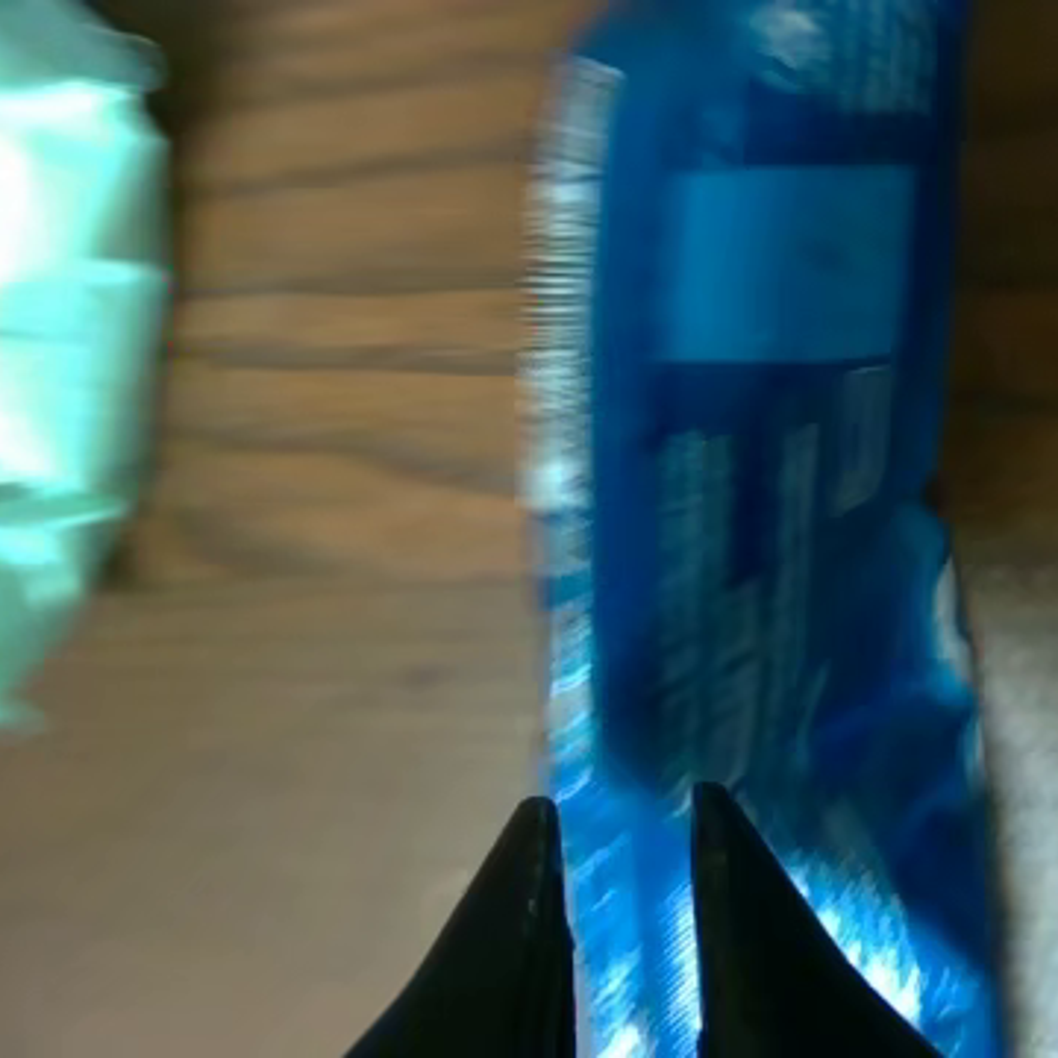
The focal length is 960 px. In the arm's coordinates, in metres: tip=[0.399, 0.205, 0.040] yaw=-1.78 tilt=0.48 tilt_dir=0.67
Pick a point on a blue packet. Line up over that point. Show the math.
Blue packet: at (742, 192)
Spot straight below the gripper: (609, 861)
Error right in the image: about 0.011 m
Error up in the image: about 0.067 m
Image right, in the arm's axes = (cos(yaw), sin(yaw)) = (cos(-1.78), sin(-1.78)) = (-0.208, -0.978)
Image up, in the arm's axes = (-sin(yaw), cos(yaw)) = (0.978, -0.208)
Move = error right * image right + error up * image up = 0.011 * (-0.208, -0.978) + 0.067 * (0.978, -0.208) = (0.063, -0.025) m
New position = tip + move = (0.399, 0.205) + (0.063, -0.025) = (0.462, 0.180) m
Length of the move = sqrt(0.063^2 + (-0.025)^2) = 0.068 m
Lined up before moving (within 0.02 m)? 0.068 >= 0.02, so no
